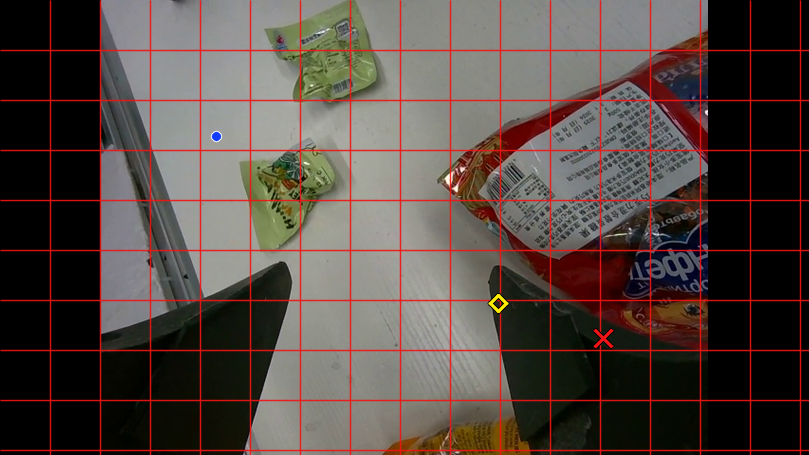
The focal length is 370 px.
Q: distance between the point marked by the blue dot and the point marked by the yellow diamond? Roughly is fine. 36 centimetres
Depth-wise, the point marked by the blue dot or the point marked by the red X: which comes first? the point marked by the red X
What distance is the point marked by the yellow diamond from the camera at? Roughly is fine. 14 centimetres
